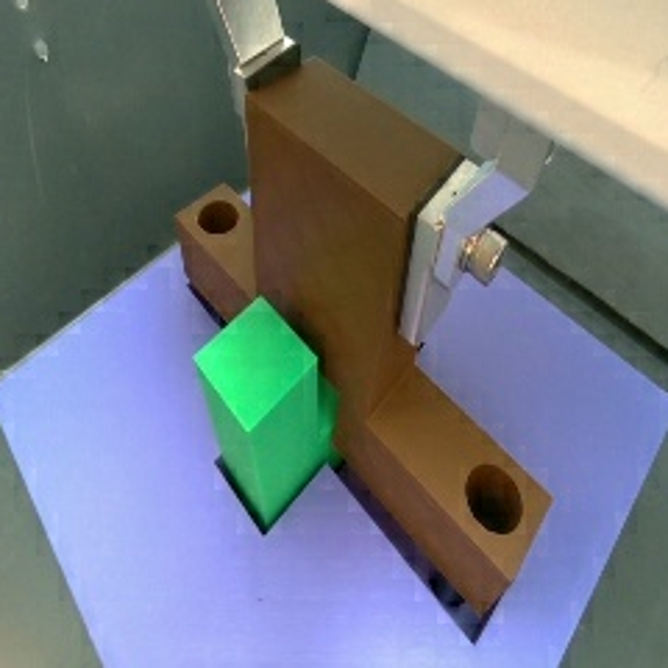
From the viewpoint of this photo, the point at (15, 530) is 22 centimetres away.
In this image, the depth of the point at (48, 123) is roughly 24 centimetres.
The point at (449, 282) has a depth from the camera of 11 centimetres.
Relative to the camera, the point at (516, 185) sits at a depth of 9 centimetres.
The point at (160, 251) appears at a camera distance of 32 centimetres.
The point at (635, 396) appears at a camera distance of 20 centimetres.
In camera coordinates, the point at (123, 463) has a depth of 18 centimetres.
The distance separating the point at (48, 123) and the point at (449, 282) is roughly 25 centimetres.
